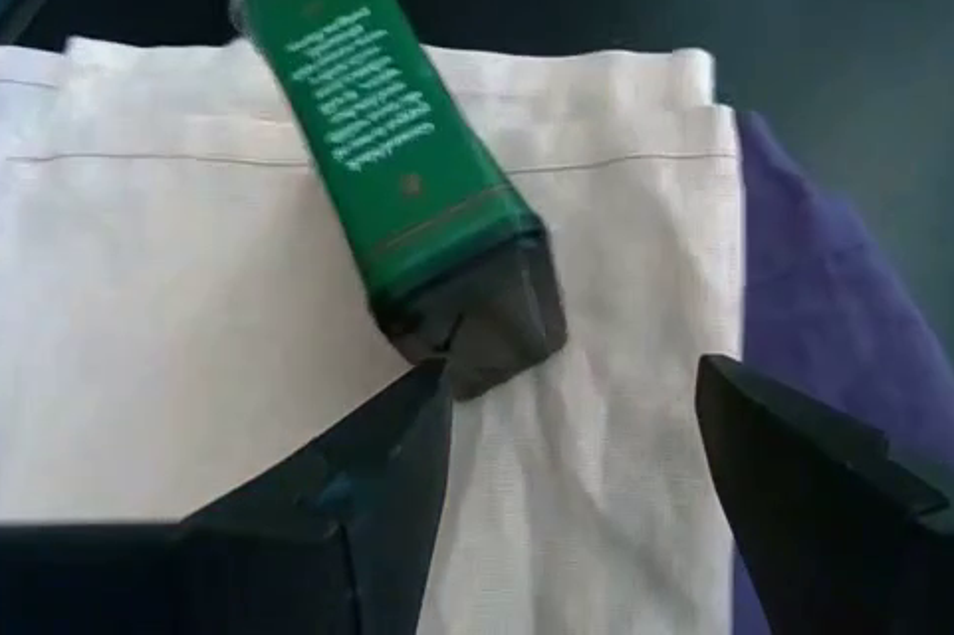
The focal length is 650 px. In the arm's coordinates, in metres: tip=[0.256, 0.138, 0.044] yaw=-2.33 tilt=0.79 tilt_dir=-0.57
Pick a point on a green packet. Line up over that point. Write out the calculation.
Green packet: at (441, 225)
Going straight down, the gripper lands at: (593, 430)
Gap right in the image ≈ -0.021 m
Gap up in the image ≈ 0.025 m
Image right, in the arm's axes = (cos(yaw), sin(yaw)) = (cos(-2.33), sin(-2.33)) = (-0.688, -0.725)
Image up, in the arm's axes = (-sin(yaw), cos(yaw)) = (0.725, -0.688)
Move = gap right · image right + gap up · image up = -0.021 · (-0.688, -0.725) + 0.025 · (0.725, -0.688) = (0.033, -0.002) m
New position = tip + move = (0.256, 0.138) + (0.033, -0.002) = (0.289, 0.136) m
Distance to move = √(0.033² + (-0.002)²) = 0.033 m
Lined up already (within 0.02 m)? 0.033 ≥ 0.02, so no
